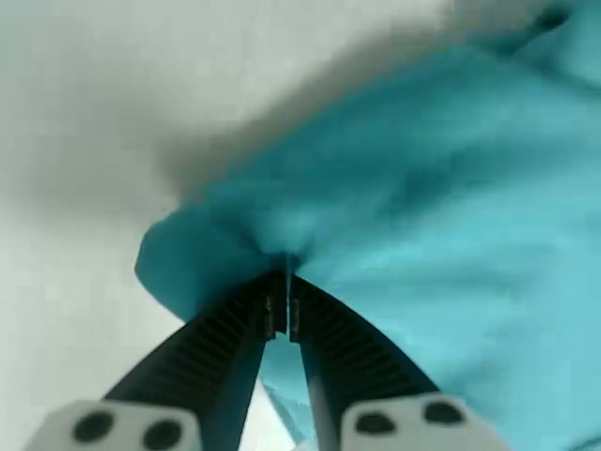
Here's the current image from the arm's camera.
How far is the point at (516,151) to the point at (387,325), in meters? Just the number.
0.07
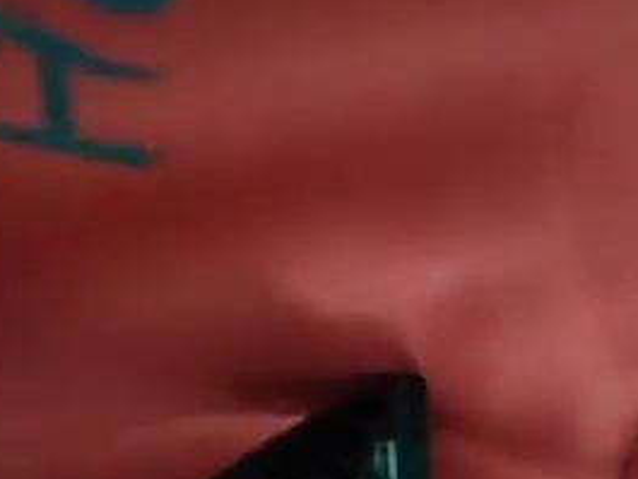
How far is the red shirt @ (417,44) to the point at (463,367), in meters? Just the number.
0.04
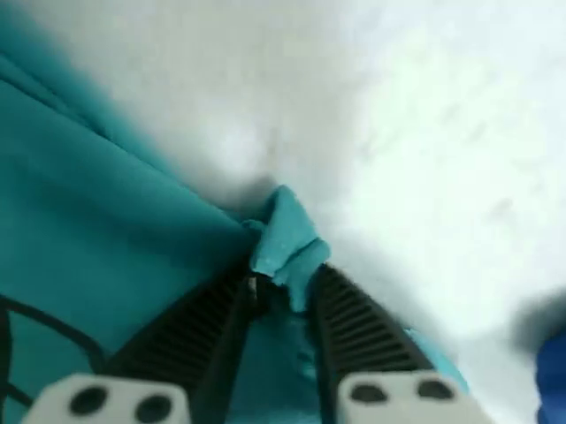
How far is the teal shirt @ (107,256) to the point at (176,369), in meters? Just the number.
0.06
